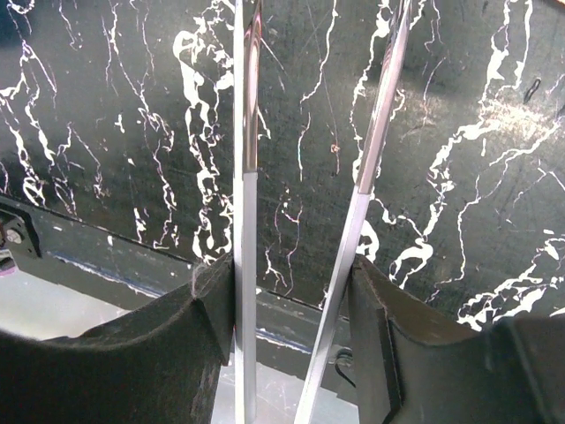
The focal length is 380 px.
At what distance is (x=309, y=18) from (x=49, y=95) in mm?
243

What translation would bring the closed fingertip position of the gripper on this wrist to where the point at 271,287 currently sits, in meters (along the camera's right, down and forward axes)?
(-0.014, 0.053, 0.219)

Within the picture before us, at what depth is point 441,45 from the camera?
0.206m

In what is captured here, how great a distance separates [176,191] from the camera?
1.134 ft

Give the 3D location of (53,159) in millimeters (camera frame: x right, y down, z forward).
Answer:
(-220, -51, 385)

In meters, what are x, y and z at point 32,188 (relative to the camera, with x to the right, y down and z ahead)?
(-0.265, -0.025, 0.425)

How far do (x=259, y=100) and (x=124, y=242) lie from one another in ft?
0.791

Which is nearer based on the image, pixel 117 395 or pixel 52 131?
pixel 117 395

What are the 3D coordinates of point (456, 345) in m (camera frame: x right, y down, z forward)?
(0.019, 0.015, 0.040)

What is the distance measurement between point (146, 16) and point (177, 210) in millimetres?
161

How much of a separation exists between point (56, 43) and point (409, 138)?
27.6cm

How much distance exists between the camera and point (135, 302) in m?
0.469

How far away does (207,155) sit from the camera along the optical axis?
31.1 centimetres

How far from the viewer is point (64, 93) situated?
33.3cm

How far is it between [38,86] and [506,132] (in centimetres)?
36.6

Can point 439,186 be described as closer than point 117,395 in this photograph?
No

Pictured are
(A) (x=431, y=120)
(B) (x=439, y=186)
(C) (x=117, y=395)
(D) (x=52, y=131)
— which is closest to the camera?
(C) (x=117, y=395)

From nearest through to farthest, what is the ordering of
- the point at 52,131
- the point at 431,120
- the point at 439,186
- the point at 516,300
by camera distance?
the point at 431,120 < the point at 439,186 < the point at 516,300 < the point at 52,131

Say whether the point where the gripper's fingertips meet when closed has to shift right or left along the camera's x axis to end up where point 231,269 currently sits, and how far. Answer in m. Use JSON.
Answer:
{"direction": "left", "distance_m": 0.020}

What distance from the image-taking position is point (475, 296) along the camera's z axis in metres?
0.285

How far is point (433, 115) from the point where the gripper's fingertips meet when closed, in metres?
0.142

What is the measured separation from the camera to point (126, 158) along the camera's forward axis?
347mm

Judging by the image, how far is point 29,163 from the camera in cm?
40.4

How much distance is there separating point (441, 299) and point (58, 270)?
1.489 ft

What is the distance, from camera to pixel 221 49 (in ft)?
0.848

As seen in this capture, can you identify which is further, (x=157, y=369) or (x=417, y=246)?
(x=417, y=246)

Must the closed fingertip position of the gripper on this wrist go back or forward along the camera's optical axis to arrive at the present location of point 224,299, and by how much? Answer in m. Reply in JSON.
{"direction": "back", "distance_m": 0.038}
